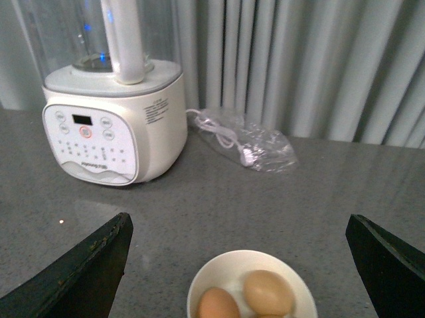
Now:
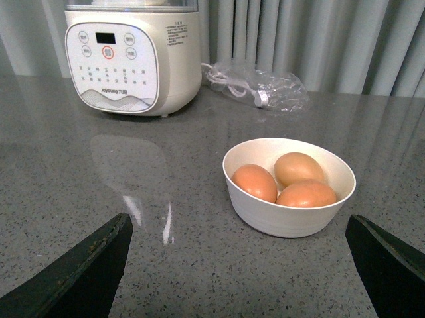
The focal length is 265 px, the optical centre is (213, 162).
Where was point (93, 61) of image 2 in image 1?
[72, 137]
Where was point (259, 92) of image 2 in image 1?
[244, 151]
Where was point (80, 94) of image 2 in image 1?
[61, 163]
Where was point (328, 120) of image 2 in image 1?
[312, 187]
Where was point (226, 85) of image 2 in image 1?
[215, 134]
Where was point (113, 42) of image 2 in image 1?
[91, 124]
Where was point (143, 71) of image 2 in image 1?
[121, 151]
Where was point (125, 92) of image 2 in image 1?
[105, 167]
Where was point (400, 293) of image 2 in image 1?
on the gripper
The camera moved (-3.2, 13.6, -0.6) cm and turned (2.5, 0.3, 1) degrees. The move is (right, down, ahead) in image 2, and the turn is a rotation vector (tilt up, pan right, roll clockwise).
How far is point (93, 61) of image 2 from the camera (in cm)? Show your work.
In image 1: (72, 137)
Lens distortion: small
Without the rotation = (72, 137) rotated by (-2.5, -0.3, -1) degrees = (70, 151)
Disparity in y = 151 - 61 = 90 px
Pixels from centre = 151 - 162 = -11 px
Depth = (focal length * move down - pixels from centre * move ahead) / disparity = (265 * 13.6 - (-11) * (-0.6)) / 90 = (3604 - 6.6) / 90 = 3597.4 / 90 = 40.0 cm
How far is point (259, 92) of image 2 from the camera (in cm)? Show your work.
In image 1: (244, 151)
Lens distortion: small
Without the rotation = (244, 151) rotated by (-2.5, -0.3, -1) degrees = (242, 162)
Disparity in y = 162 - 92 = 70 px
Pixels from centre = 162 - 162 = 0 px
Depth = (focal length * move down - pixels from centre * move ahead) / disparity = (265 * 13.6 - 0 * (-0.6)) / 70 = (3604 - 0) / 70 = 3604 / 70 = 51.5 cm
